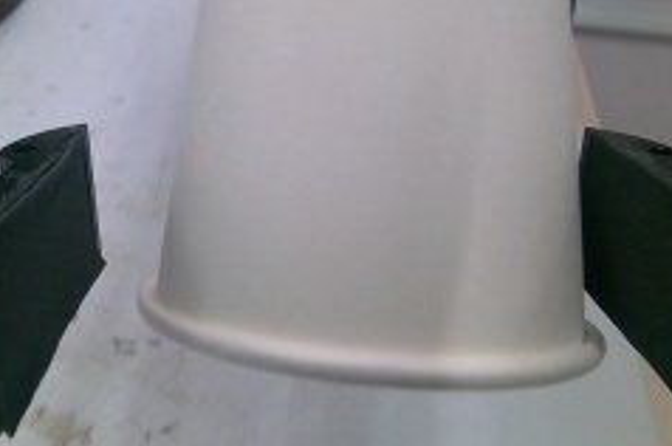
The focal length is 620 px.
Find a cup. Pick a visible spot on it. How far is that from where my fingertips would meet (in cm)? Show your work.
Where the fingertips would meet: at (329, 195), depth ≈ 11.4 cm
Cup: at (385, 100), depth ≈ 7.2 cm
Forward = object depth - fingertip depth = 7.2 - 11.4 = -4.2 cm
Right of the fingertips ≈ 0.3 cm
Down from the fingertips ≈ -1.4 cm
Straight-line distance = √(forward² + right² + down²) = √((-4.2)² + 0.3² + (-1.4)²) = 4.4 cm
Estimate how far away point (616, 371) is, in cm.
18.8
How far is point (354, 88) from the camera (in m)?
0.072
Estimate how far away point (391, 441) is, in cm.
17.9
